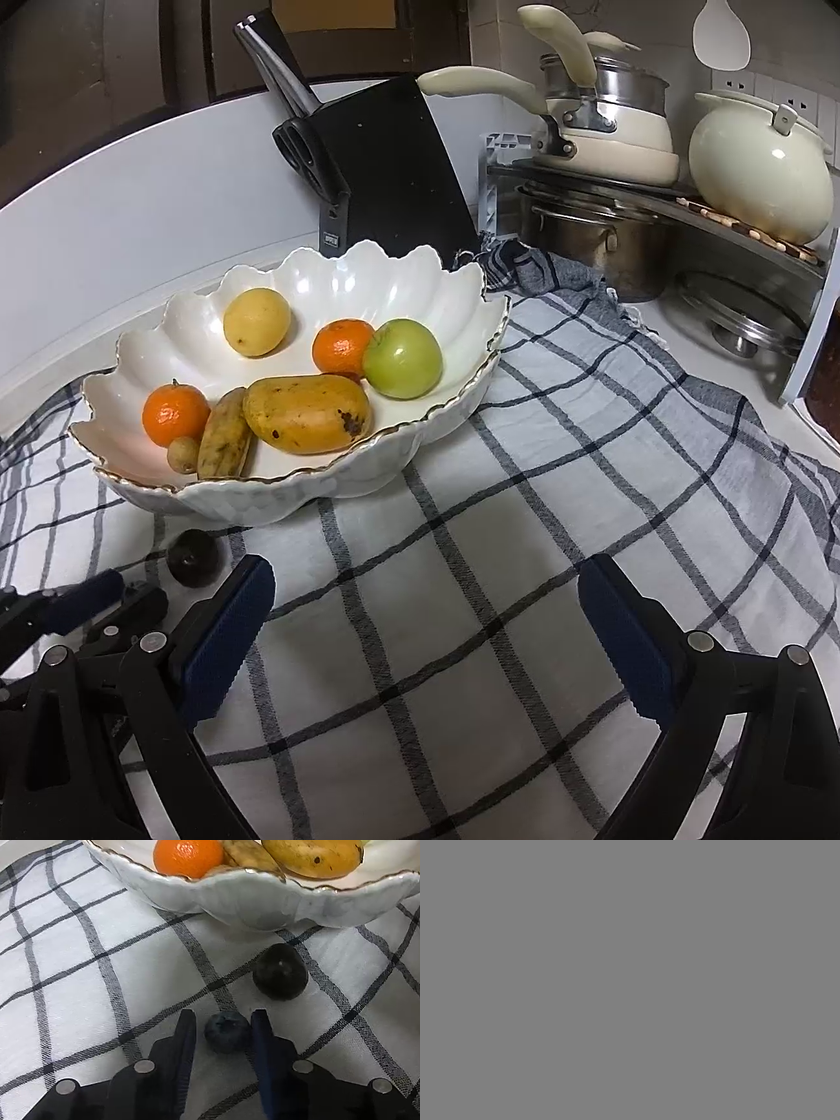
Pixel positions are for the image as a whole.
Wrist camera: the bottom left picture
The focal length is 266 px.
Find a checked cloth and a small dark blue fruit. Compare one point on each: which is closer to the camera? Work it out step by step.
Checked cloth: pixel (61, 967), depth ≈ 16.1 cm
Small dark blue fruit: pixel (227, 1032), depth ≈ 11.4 cm
Compare the depths: 11.4 < 16.1
Closer: small dark blue fruit
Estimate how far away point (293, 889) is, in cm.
9.1
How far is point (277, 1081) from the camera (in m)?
0.073
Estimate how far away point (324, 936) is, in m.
0.162
